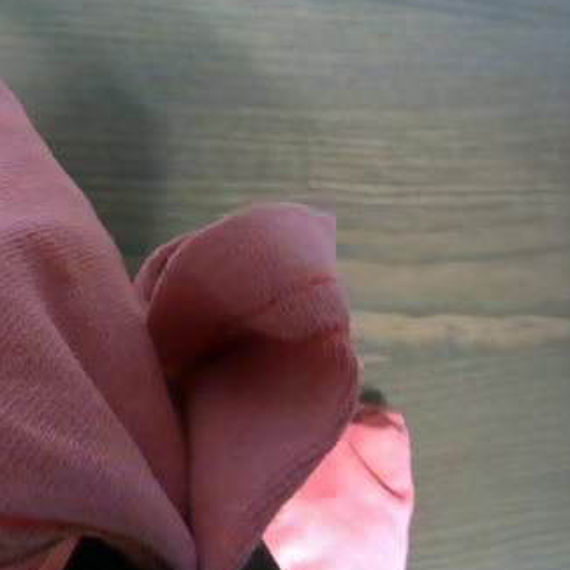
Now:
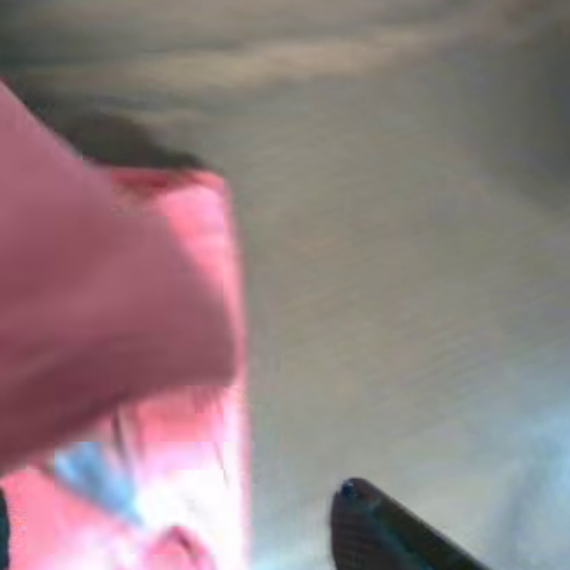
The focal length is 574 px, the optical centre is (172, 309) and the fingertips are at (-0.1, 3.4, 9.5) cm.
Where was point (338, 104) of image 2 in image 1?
[495, 372]
